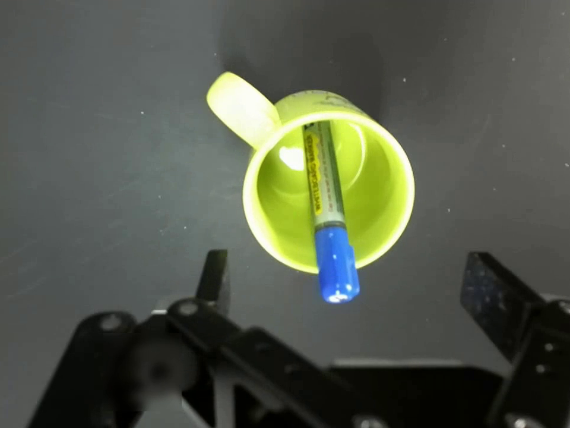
Is the blue cap seen at (337, 269) more than 3 cm wide from edge to edge?
Answer: No.
Across the image, toward the handle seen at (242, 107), which way does the mug need to go? Left or right?
Answer: Left.
For the handle to end up at the blue cap seen at (337, 269), does it shift right or left?
Answer: Right.
Judging by the image, which way, down or up, should the blue cap seen at (337, 269) go to reach the handle?
Answer: Up.
In the image, to move the blue cap seen at (337, 269) to the mug, is the direction down or up?
Answer: Up.
